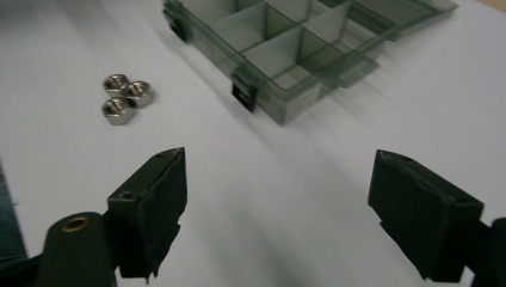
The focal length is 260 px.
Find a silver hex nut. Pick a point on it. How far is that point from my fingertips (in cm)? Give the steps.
Where the fingertips would meet: at (273, 158), depth ≈ 11.2 cm
Silver hex nut: at (116, 80), depth ≈ 23.0 cm
Ahead = object depth - fingertip depth = 23.0 - 11.2 = 11.8 cm
Right of the fingertips ≈ -13.0 cm
Down from the fingertips ≈ -6.2 cm
Total distance = √(ahead² + right² + down²) = √(11.8² + (-13.0)² + (-6.2)²) = 18.6 cm
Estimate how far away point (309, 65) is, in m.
0.234
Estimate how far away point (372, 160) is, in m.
0.191
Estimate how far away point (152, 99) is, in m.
0.228
